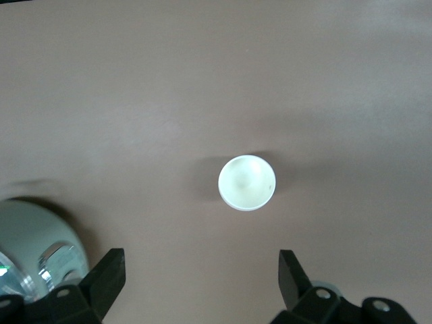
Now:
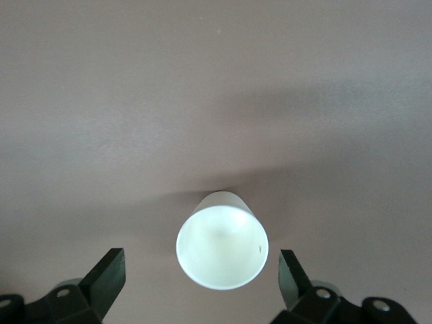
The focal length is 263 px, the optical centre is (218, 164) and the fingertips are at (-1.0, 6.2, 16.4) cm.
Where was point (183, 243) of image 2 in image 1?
[222, 178]
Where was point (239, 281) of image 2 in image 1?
[255, 205]
